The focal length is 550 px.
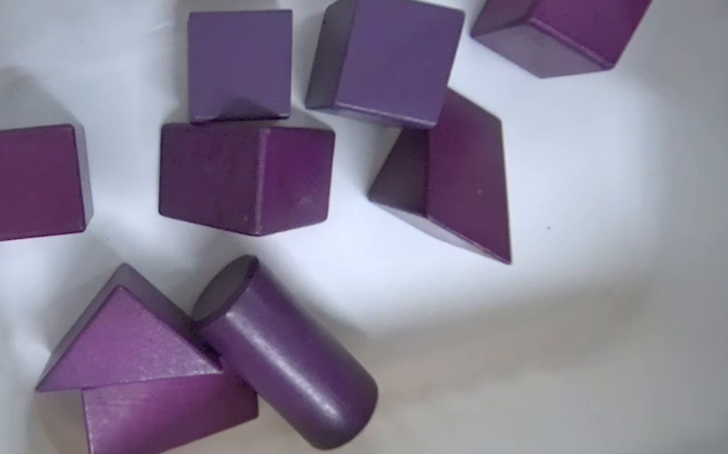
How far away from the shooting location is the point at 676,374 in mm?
211

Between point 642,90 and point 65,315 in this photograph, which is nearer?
point 65,315

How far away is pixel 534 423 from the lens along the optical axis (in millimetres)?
197

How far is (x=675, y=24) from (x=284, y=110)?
0.119 meters

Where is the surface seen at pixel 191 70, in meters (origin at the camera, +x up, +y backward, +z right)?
(0.043, -0.154, -0.049)

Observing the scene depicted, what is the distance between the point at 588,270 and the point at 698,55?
0.227 ft

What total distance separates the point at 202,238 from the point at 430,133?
79mm

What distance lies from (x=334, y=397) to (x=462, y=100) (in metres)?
0.095

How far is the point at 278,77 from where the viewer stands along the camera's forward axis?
16.2 cm

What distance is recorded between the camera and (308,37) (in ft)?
0.595

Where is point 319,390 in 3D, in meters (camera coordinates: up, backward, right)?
(-0.047, -0.171, -0.014)

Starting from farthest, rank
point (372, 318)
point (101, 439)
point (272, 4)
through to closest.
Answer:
point (372, 318)
point (272, 4)
point (101, 439)

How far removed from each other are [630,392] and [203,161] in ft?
0.496

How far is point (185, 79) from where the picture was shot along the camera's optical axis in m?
0.179

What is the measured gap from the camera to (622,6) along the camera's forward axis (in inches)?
7.28

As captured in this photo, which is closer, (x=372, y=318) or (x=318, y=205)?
(x=318, y=205)

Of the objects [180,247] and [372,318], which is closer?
[180,247]

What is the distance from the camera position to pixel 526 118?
215 millimetres

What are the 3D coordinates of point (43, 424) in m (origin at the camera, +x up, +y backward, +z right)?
(-0.062, -0.157, -0.104)

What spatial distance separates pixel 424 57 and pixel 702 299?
0.120 meters

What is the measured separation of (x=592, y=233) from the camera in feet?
0.761

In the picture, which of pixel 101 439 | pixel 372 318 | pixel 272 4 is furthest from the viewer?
pixel 372 318

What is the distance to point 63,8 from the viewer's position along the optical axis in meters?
0.145
